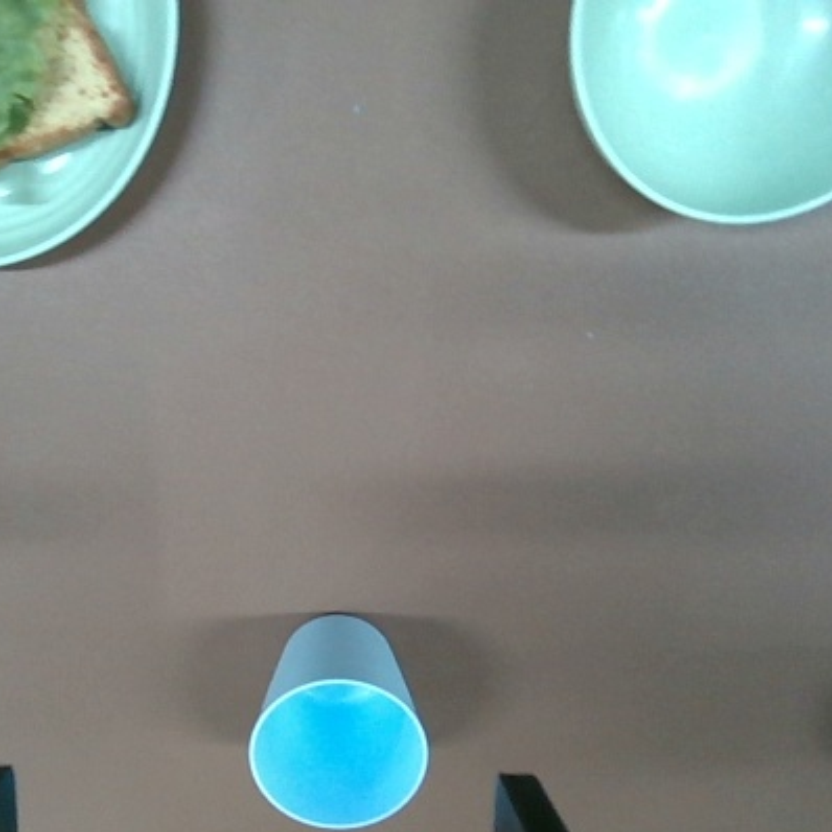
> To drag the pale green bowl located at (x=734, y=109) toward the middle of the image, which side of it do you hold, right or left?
left
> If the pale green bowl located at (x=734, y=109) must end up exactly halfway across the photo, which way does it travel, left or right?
left
